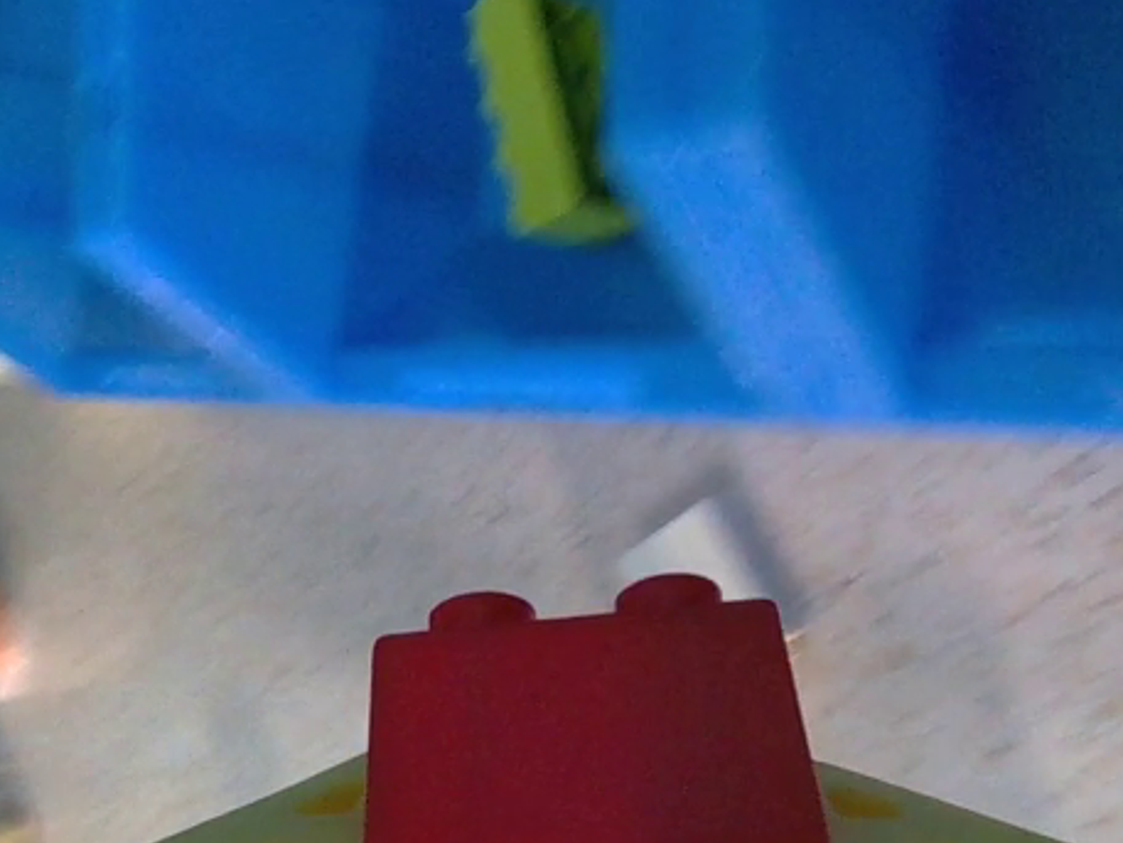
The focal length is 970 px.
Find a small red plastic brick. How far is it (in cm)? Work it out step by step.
Location: (590, 775)
Edges: (368, 808), (813, 767)
Span in the image = √((813 − 368)² + (808 − 767)²) = 447 px
Physical span ≈ 3.2 cm
Depth = focal length × physical span / span in the image = 970 × 3.2 / 447 = 6.9 cm
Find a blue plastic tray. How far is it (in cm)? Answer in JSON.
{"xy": [217, 148], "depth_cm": 22.4}
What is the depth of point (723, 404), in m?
0.18
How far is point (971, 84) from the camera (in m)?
0.18
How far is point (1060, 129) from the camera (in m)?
0.19
